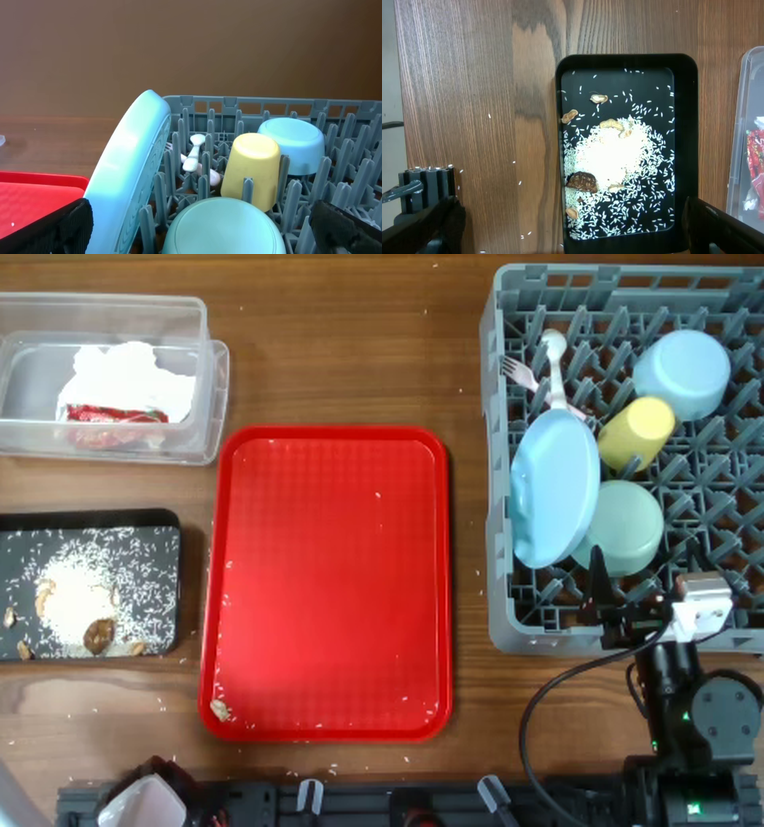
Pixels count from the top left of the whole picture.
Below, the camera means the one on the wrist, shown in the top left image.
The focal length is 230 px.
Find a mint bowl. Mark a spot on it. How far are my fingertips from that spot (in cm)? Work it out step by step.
Where the fingertips would meet: pixel (200, 210), depth ~ 9.5 cm
Mint bowl: pixel (221, 226), depth ~ 19.1 cm
Ahead = object depth - fingertip depth = 19.1 - 9.5 = 9.6 cm
Right of the fingertips ~ 1.7 cm
Down from the fingertips ~ 4.8 cm
Distance = sqrt(ahead**2 + right**2 + down**2) = sqrt(9.6**2 + 1.7**2 + 4.8**2) = 10.9 cm
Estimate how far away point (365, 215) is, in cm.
31.0
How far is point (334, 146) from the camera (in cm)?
46.4
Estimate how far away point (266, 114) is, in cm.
43.7
